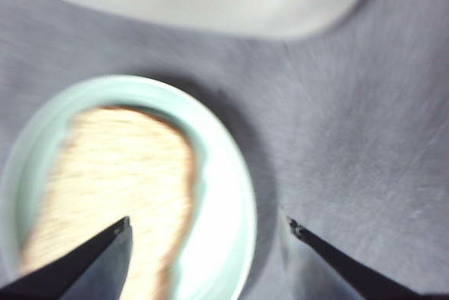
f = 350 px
For a robot that picked up the bread @ <120, 198>, which way would it carry it to reach the plate @ <228, 190>, left or right in the frame? right
Seen in the photo, is the toaster @ <209, 1> positioned left or right of the bread @ <120, 198>? right
If the robot picked up the bread @ <120, 198> and carried it over to the toaster @ <209, 1>, would it move up or down in the image? up
If the robot picked up the plate @ <228, 190> and carried it over to the toaster @ <209, 1>, would it move up or down in the image? up
